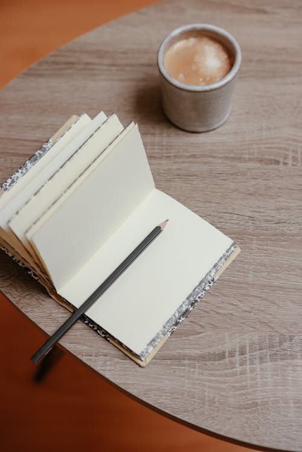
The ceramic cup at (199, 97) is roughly 6 cm across.
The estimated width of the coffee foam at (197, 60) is 6 cm.
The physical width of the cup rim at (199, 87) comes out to 7 cm.
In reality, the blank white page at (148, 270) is 8 cm wide.
